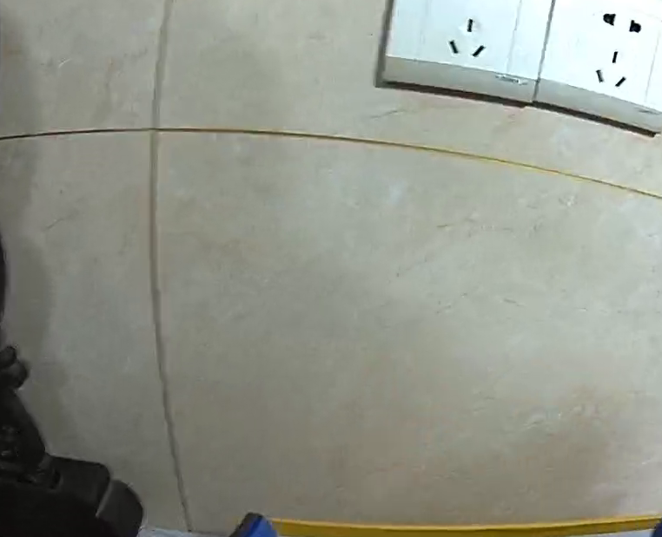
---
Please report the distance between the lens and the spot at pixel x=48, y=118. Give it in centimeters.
30.6 cm

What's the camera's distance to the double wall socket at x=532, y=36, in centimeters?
26.3 cm

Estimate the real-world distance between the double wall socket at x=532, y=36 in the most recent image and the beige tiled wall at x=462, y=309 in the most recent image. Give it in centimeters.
17.5 cm

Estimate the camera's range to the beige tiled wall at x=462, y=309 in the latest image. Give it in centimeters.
33.1 cm

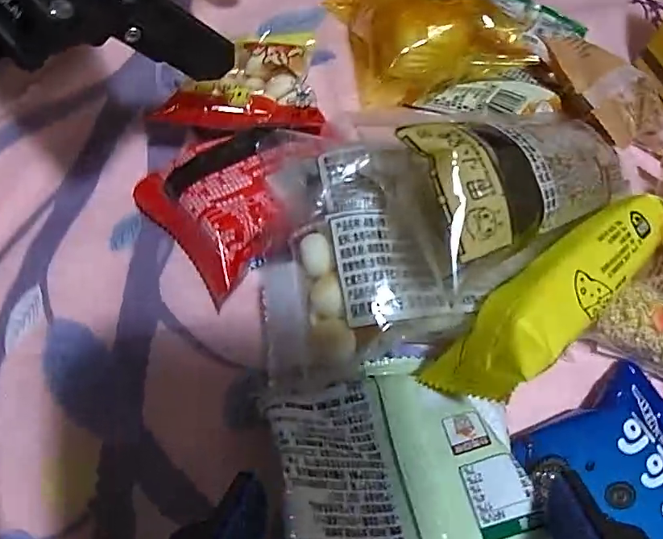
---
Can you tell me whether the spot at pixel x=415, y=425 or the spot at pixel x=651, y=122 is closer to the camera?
the spot at pixel x=415, y=425

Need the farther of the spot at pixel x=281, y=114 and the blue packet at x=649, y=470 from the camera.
the spot at pixel x=281, y=114

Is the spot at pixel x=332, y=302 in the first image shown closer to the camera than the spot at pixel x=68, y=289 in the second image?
no

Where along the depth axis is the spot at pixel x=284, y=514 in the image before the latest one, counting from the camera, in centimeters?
40.7 cm

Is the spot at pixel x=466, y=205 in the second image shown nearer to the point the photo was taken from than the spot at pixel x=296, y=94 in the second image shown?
yes

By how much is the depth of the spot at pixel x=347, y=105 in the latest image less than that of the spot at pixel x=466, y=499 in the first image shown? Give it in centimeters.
17.0 cm

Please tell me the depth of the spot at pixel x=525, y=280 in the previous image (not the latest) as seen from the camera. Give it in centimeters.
32.0 cm

